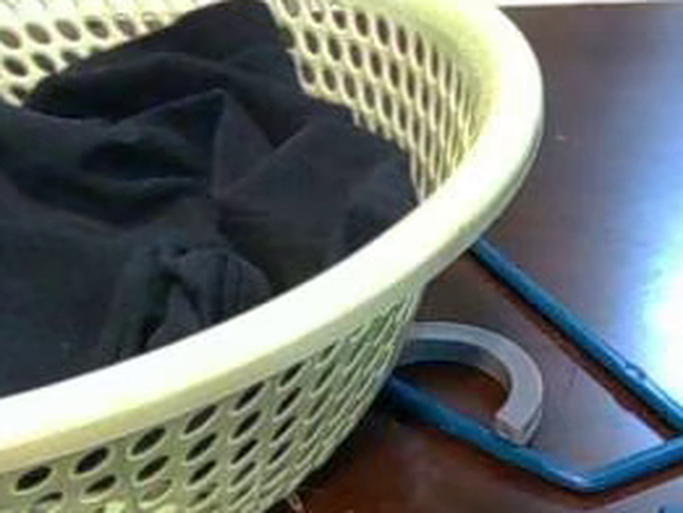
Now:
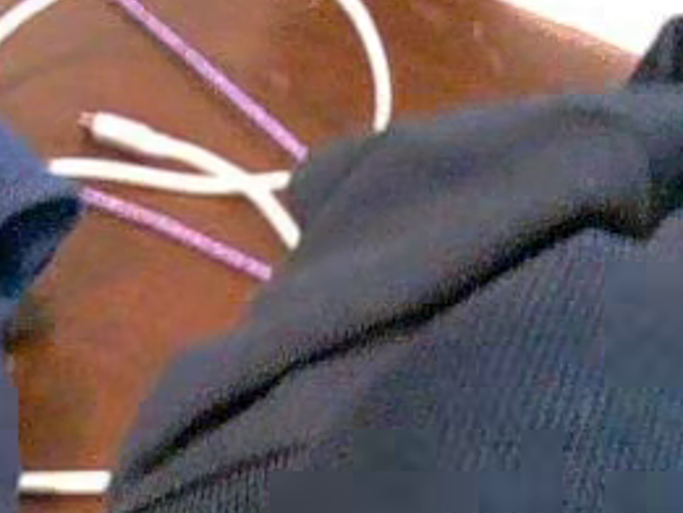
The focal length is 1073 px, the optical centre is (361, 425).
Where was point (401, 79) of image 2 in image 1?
out of view
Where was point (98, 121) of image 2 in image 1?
out of view
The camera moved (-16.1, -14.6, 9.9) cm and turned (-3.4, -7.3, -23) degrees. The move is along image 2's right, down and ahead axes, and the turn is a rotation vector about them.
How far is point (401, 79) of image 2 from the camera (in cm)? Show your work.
Match in image 1: out of view, so can't triangulate
Depth by eye: about 46.9 cm
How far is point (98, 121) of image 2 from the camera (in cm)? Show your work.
Match in image 1: out of view, so can't triangulate
Depth by eye: about 39.1 cm
